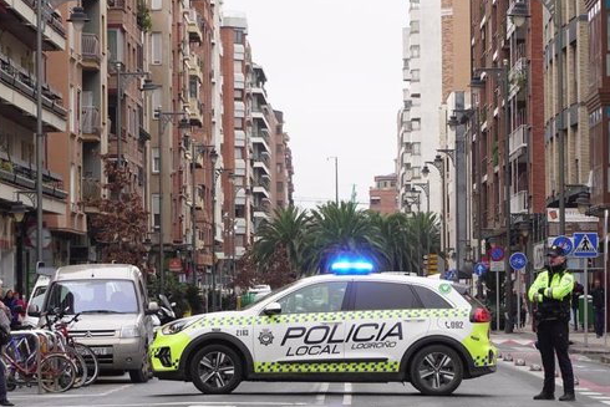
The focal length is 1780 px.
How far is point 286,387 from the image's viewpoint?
2616cm

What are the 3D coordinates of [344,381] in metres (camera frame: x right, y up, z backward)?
(0.52, -2.38, -23.80)

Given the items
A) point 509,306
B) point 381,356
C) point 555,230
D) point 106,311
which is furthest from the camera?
point 509,306

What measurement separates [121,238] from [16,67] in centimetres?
1496

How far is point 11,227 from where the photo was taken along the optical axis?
5997 cm

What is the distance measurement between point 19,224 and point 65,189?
667cm

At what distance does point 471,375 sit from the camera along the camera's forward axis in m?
23.7

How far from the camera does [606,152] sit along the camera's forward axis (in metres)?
56.4

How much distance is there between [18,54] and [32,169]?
416 centimetres

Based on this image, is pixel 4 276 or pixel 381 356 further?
pixel 4 276

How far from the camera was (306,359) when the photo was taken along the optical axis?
929 inches

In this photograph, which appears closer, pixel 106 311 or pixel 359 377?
pixel 359 377

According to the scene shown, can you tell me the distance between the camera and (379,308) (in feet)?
78.4

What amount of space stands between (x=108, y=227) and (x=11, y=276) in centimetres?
1072

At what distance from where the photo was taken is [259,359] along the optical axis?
23700 millimetres

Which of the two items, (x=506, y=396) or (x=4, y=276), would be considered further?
(x=4, y=276)

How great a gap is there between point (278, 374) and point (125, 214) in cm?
4850

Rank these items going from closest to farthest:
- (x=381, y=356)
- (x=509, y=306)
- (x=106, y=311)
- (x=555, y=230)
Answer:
(x=381, y=356)
(x=106, y=311)
(x=555, y=230)
(x=509, y=306)

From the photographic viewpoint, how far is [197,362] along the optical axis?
23785mm

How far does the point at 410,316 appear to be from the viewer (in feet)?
78.0

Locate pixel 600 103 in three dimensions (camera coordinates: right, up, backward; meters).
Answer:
(9.43, 3.18, -56.58)

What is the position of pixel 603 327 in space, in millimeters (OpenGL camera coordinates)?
(9378, -3917, -55809)

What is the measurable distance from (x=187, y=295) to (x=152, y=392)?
169ft
